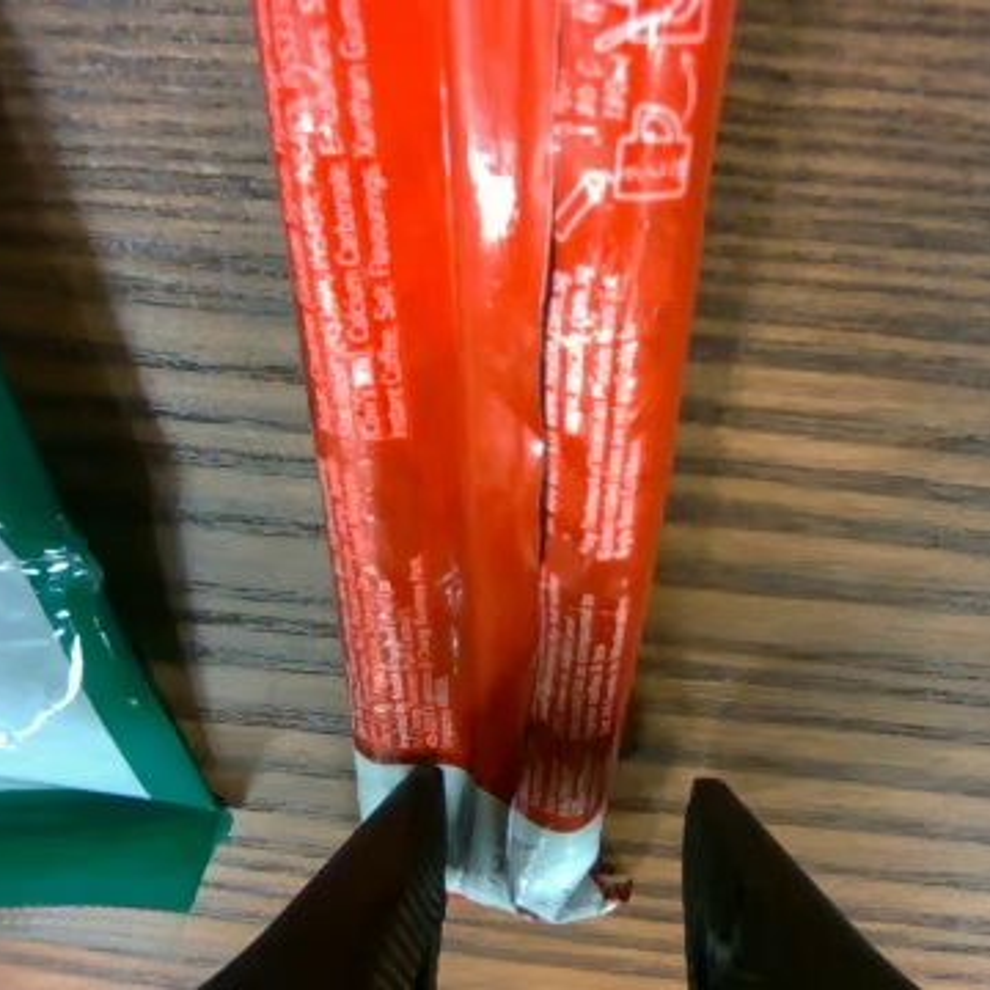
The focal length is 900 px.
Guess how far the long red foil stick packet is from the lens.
Approx. 5.9 centimeters

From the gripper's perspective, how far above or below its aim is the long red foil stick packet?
Up by 6.9 centimeters

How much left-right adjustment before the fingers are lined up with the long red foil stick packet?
Left by 0.4 centimeters

